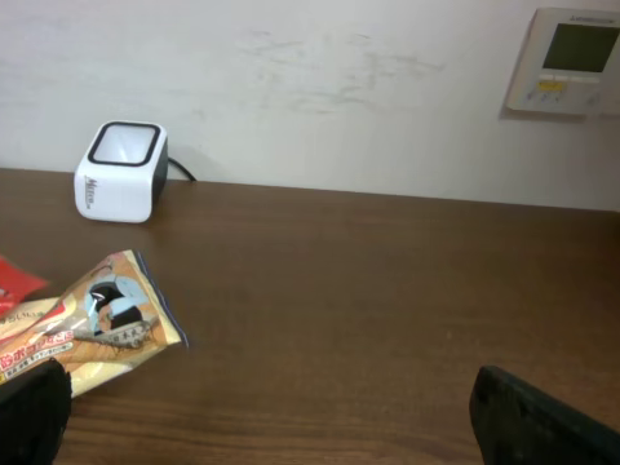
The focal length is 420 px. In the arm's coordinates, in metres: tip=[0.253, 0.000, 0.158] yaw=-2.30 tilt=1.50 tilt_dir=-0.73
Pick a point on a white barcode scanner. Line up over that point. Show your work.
White barcode scanner: pixel (124, 163)
Going straight down, the gripper lands: below the picture
Gap right in the picture ≈ -0.165 m
Gap up in the picture ≈ 0.400 m
Picture right, in the arm's axes = (cos(yaw), sin(yaw)) = (cos(-2.30), sin(-2.30)) = (-0.666, -0.746)
Picture up, in the arm's axes = (-sin(yaw), cos(yaw)) = (0.746, -0.666)
Move = gap right · picture right + gap up · picture up = -0.165 · (-0.666, -0.746) + 0.400 · (0.746, -0.666) = (0.408, -0.143) m
New position = tip + move = (0.253, 0.000) + (0.408, -0.143) = (0.661, -0.143) m
Distance to move = √(0.408² + (-0.143)²) = 0.432 m
Lined up already (within 0.02 m)? 0.432 ≥ 0.02, so no
